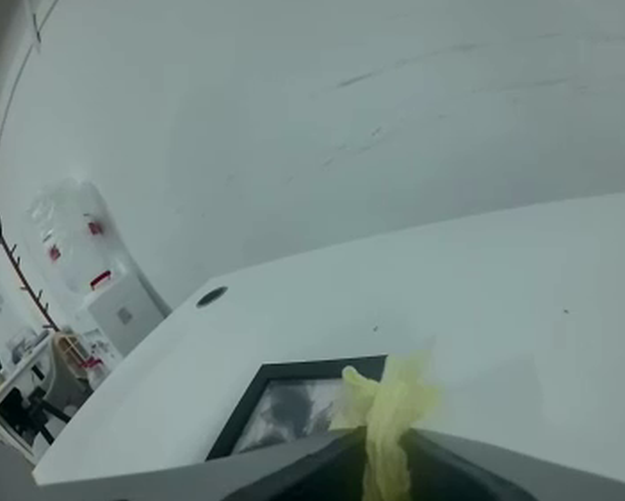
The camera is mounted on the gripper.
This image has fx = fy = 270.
Tell me the distance from the camera to the point at (408, 232).
Answer: The camera is separated from the point at (408, 232) by 407 millimetres.
Tell me the distance from the camera to the point at (584, 362).
Answer: The camera is separated from the point at (584, 362) by 95 millimetres.
Tell me the distance from the camera to the point at (239, 138).
Answer: The camera is separated from the point at (239, 138) by 766 millimetres.
Tell me the distance from the camera to the point at (568, 170).
Answer: The camera is separated from the point at (568, 170) by 450 millimetres.
Tell me the distance from the camera to the point at (479, 271).
Answer: The camera is separated from the point at (479, 271) by 227 millimetres.
